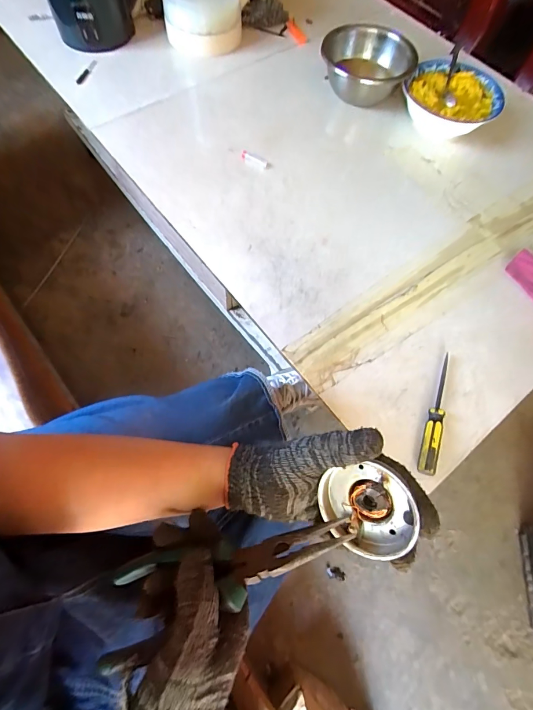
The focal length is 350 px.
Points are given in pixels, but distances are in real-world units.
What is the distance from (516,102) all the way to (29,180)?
136.5 cm

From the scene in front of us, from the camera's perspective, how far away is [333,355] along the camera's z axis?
18.86 inches

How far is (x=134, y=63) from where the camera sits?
0.727 m

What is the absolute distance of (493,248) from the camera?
1.820ft

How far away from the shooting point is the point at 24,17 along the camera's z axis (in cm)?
75.8

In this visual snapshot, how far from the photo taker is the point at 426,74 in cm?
64.4

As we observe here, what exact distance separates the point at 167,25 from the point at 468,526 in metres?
1.282

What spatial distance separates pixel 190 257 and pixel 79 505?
728mm

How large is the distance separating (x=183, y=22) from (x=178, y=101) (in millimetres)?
181

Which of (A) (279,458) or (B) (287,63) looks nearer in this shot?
(A) (279,458)

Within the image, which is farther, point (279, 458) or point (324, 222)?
point (324, 222)

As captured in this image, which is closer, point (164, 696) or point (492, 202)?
point (164, 696)

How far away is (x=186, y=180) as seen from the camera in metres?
0.597

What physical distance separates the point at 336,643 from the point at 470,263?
0.766 m

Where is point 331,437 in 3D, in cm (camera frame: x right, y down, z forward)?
(4.7, 6.0, 25.6)

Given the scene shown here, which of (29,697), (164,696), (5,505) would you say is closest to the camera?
(164,696)

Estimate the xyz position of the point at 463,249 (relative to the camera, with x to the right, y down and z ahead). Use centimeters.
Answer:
(30.9, -16.5, 55.1)

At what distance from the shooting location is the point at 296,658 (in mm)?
693

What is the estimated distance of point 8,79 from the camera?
4.242 feet

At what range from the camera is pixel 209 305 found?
1.002m

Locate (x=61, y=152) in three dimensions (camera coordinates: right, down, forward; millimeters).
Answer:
(-683, -675, 1170)

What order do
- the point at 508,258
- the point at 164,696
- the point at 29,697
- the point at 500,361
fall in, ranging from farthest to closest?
the point at 508,258, the point at 500,361, the point at 29,697, the point at 164,696

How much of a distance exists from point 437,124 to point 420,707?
42.65 inches
